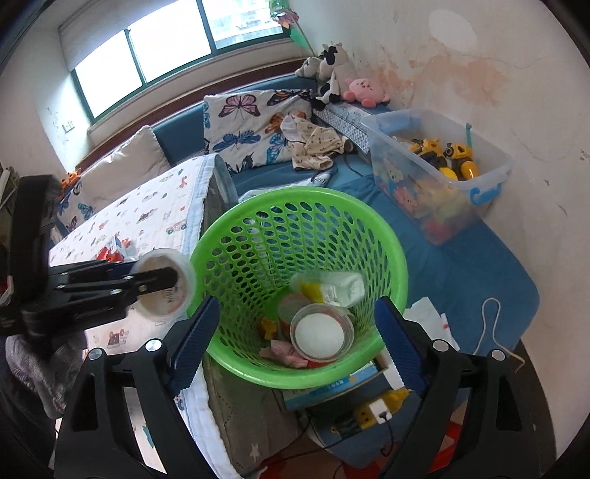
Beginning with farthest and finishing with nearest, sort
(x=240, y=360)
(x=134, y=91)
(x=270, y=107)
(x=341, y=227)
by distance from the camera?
1. (x=134, y=91)
2. (x=270, y=107)
3. (x=341, y=227)
4. (x=240, y=360)

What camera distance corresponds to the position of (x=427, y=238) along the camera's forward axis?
1.925ft

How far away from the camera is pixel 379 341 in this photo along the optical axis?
191 millimetres

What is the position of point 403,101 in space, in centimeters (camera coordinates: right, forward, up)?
(46.0, 77.1, 58.8)

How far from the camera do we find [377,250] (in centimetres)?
29.5

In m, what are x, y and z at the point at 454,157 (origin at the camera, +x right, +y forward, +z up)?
(0.461, 0.521, 0.234)

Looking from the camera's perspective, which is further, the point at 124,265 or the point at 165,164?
the point at 165,164

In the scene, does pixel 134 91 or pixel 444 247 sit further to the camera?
pixel 134 91

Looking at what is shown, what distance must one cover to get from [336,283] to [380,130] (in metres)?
0.585

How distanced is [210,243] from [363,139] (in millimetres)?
764

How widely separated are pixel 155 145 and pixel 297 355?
4.245 ft

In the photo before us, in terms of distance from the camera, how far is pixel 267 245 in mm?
393

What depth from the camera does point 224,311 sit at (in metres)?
0.303

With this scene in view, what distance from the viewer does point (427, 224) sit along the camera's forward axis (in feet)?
1.857

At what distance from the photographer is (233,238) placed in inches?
13.20

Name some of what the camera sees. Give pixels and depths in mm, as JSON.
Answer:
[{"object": "green basket", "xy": [236, 220], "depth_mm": 330}]

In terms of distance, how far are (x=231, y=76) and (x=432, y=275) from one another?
159.1cm

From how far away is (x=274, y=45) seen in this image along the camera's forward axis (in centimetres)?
138.7
